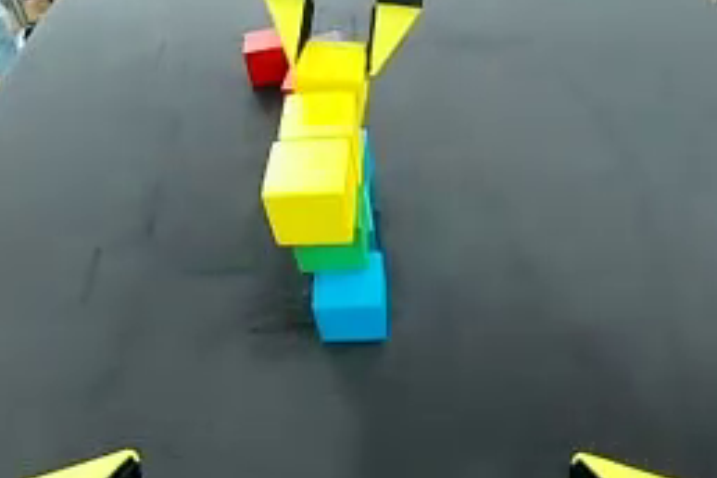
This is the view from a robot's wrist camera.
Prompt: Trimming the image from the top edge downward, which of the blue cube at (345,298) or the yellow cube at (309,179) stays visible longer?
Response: the blue cube

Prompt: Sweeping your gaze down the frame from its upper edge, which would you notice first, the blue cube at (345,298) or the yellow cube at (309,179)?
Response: the yellow cube

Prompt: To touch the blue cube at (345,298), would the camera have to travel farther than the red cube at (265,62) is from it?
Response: no

